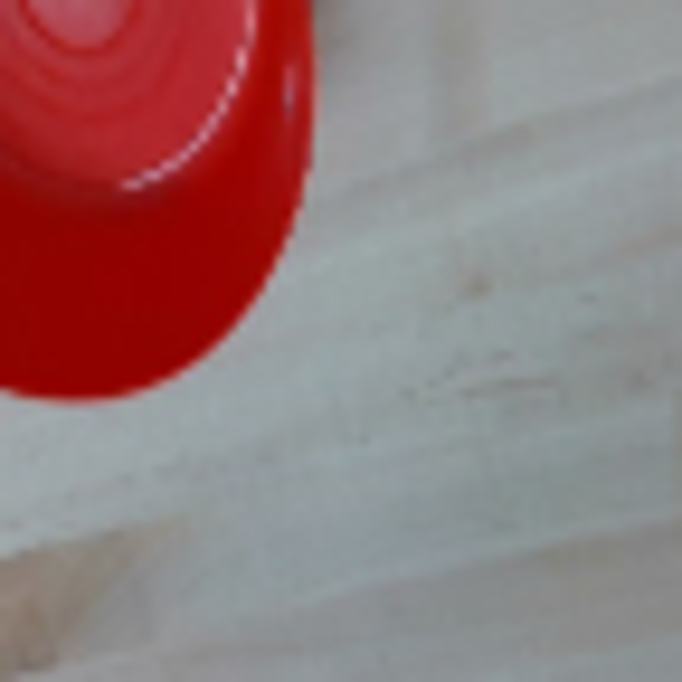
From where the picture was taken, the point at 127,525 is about 35.8 centimetres away.
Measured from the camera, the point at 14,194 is 30.4 centimetres away.
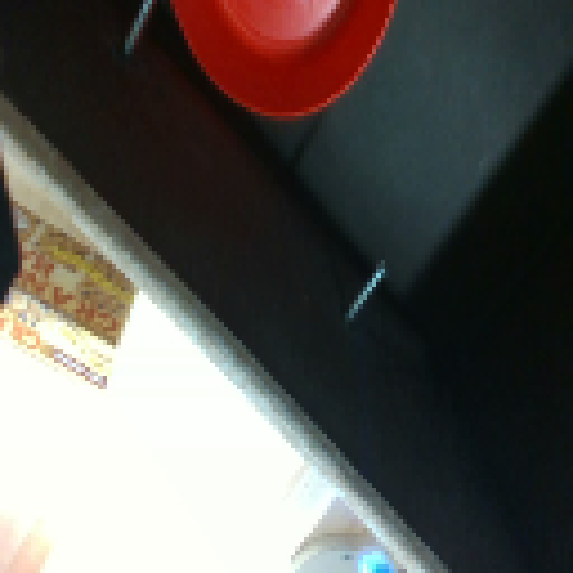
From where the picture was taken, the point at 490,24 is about 30.7 centimetres away.
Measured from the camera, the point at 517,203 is 33.8 centimetres away.
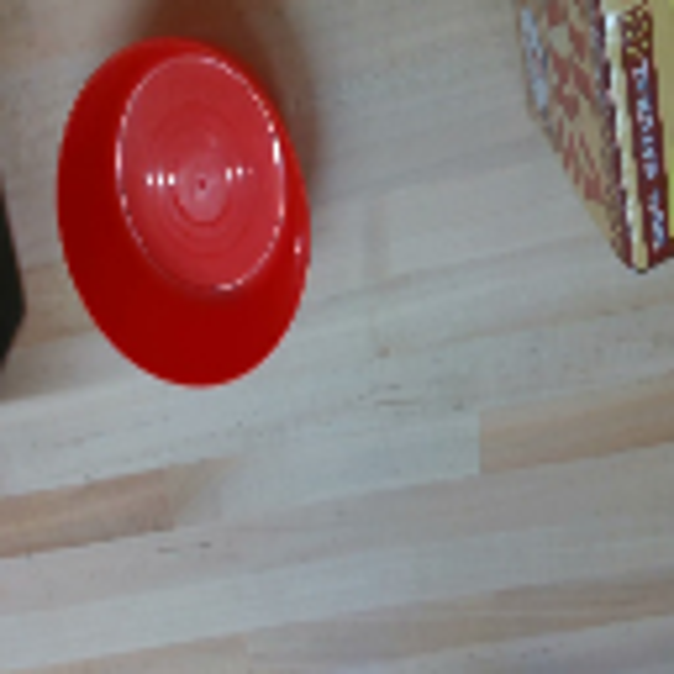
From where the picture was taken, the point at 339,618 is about 44.4 centimetres away.
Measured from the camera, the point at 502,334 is 37.9 centimetres away.
